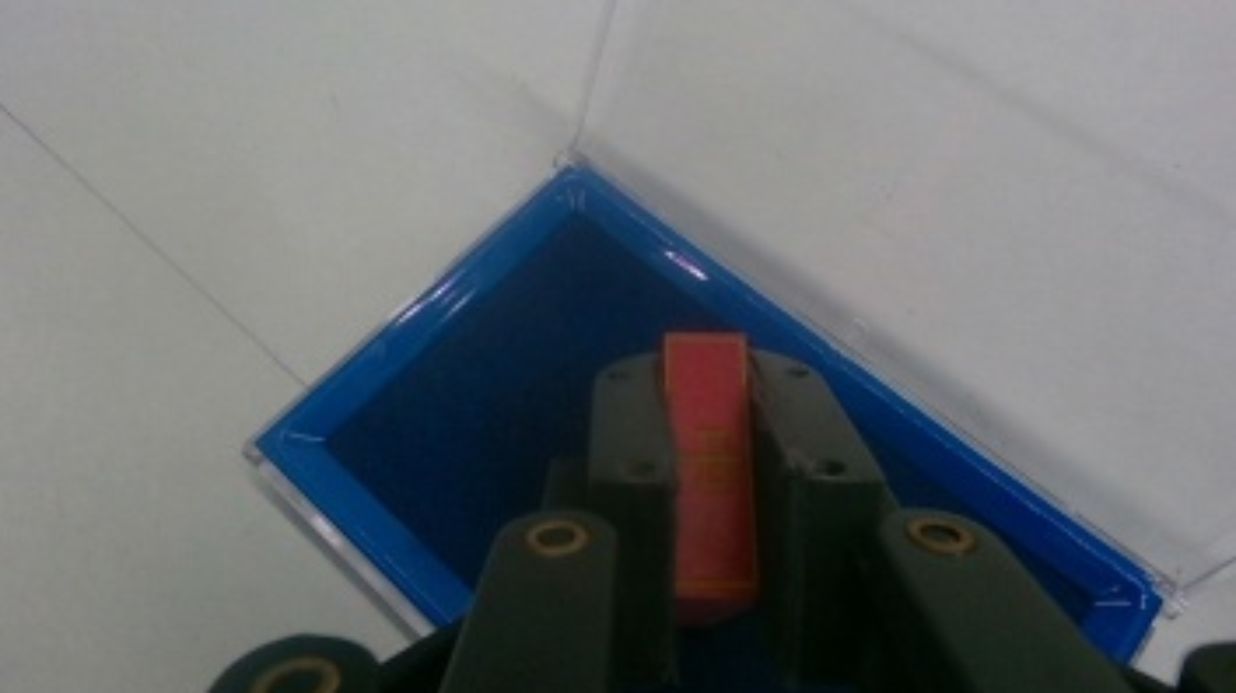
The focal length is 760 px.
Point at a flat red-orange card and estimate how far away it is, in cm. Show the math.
Position in the image: (705, 470)
Opposite edges: (705, 332), (715, 616)
Size in pixels = sqrt((715 - 705)^2 + (616 - 332)^2) = 284 px
Actual size ≈ 3.8 cm
Distance = focal length * actual size / size in pixels = 760 * 3.8 / 284 = 10.2 cm
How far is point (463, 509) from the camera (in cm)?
12.9
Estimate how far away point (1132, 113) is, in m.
0.189
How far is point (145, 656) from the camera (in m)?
0.132
